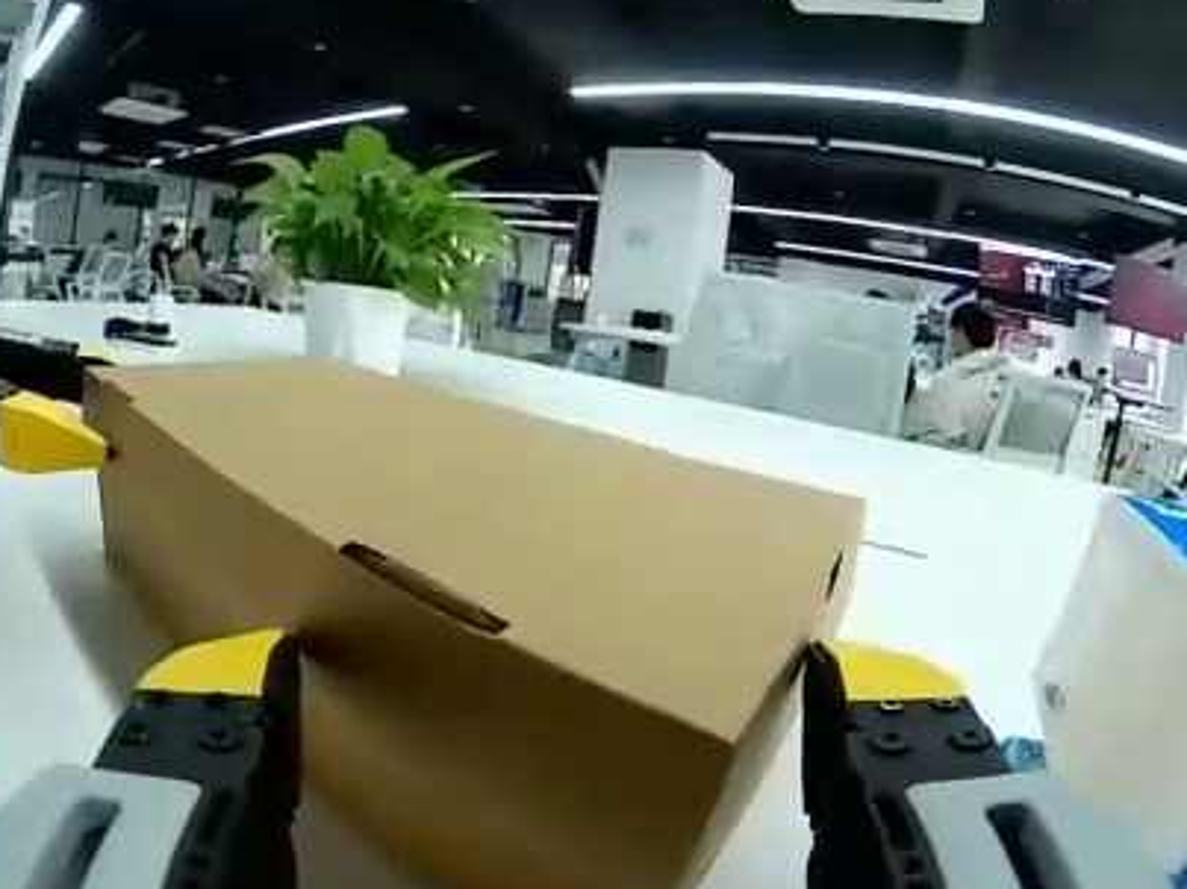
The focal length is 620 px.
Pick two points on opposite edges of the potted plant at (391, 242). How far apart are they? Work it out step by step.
Actual size ≈ 28.3 cm
Opposite edges: (291, 274), (490, 211)
Apparent size = √((490 - 291)² + (274 - 211)²) = 209 px
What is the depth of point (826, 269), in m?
5.245
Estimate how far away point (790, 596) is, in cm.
11.0
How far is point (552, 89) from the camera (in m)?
4.437
